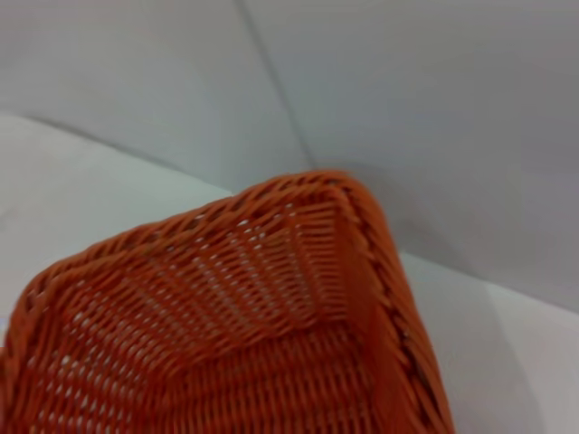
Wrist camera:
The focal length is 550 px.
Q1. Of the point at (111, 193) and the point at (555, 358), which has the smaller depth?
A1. point at (555, 358)

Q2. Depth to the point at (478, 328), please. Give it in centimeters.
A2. 31.7

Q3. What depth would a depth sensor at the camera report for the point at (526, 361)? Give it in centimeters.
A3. 29.8

